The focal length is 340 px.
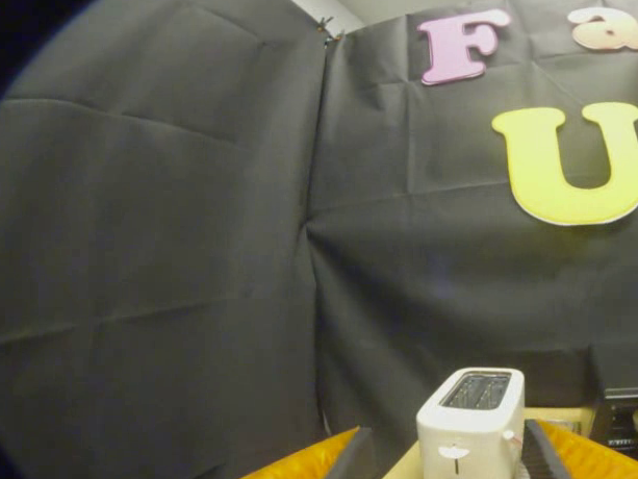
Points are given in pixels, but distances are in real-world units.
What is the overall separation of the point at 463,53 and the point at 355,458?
3.609ft

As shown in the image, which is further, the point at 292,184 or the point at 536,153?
the point at 292,184

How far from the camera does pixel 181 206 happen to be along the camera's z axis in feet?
2.225

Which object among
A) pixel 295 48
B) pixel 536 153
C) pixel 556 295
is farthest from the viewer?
pixel 295 48

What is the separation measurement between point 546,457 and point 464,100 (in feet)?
2.960

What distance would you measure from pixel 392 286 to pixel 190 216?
498 millimetres

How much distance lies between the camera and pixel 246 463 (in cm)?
56.7

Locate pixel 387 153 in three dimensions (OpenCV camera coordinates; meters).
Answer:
(0.168, -0.261, 0.848)

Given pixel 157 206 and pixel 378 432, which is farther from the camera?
pixel 378 432

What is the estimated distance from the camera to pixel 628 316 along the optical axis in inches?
16.47

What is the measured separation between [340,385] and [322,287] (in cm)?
31.0

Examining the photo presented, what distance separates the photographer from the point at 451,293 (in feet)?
2.205

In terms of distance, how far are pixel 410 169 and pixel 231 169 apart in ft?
1.447

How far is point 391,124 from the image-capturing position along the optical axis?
2.883ft

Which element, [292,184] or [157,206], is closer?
[157,206]

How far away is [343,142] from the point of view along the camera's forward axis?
93.1 cm

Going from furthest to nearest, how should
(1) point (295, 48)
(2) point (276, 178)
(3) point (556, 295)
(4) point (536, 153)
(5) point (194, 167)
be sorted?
(1) point (295, 48)
(2) point (276, 178)
(5) point (194, 167)
(4) point (536, 153)
(3) point (556, 295)

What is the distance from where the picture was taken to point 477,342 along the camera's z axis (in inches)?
24.59

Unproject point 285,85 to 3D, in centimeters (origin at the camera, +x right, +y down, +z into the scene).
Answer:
(-14.9, -55.3, 97.7)

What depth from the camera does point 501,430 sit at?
0.939ft

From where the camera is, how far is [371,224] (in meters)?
0.807

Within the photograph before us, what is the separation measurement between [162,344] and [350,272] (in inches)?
19.36

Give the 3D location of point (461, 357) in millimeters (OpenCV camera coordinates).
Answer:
(309, 303, 652)
